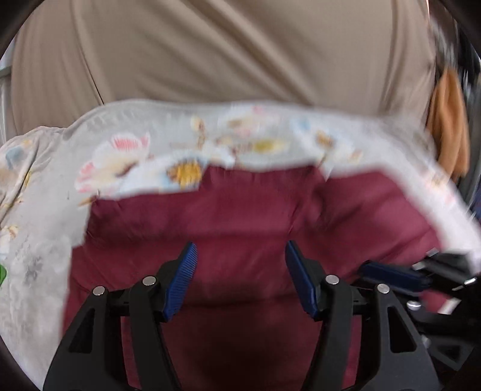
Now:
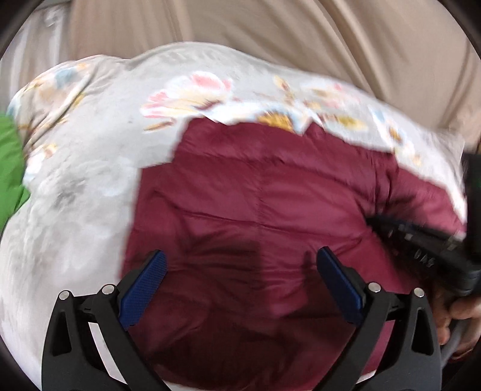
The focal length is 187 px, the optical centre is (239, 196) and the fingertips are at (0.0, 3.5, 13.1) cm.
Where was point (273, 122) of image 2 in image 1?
[181, 172]
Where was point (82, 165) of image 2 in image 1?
[38, 245]
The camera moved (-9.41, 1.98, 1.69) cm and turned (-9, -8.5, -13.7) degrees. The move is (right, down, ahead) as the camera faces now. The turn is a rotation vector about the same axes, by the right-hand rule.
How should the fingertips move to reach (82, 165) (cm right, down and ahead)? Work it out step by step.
In image 1: (38, 245)
Lens distortion: too large to triangulate
Depth by eye ≈ 21.1 cm
Right of the camera ≈ -24.3 cm
Down from the camera ≈ -4.8 cm
From the fingertips = (right, down, depth) − fingertips = (-24.3, -4.8, 21.1) − (0.0, 3.5, 13.1) = (-24.3, -8.3, 8.0) cm
Between the fingers? no
